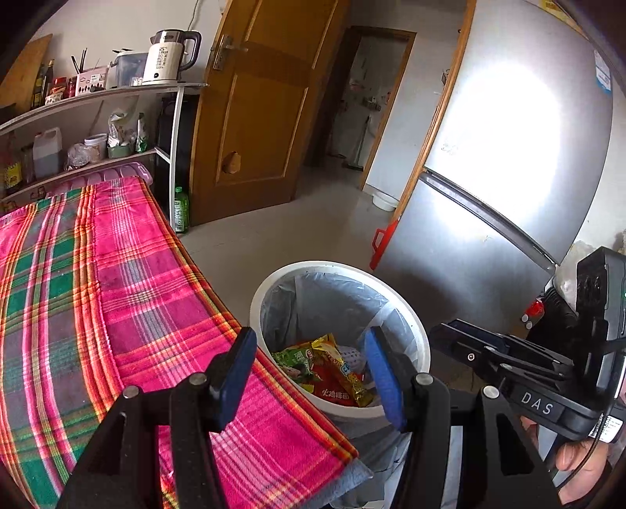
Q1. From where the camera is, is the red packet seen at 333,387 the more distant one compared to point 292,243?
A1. No

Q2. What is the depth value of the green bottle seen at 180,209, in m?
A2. ~0.989 metres

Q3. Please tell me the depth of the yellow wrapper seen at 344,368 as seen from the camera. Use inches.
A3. ~13.0 inches

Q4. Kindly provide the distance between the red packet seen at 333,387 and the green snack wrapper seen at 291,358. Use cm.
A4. ~8.4 centimetres

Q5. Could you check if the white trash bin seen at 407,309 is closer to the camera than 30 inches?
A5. Yes

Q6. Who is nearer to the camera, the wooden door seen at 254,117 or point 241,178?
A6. The wooden door seen at 254,117

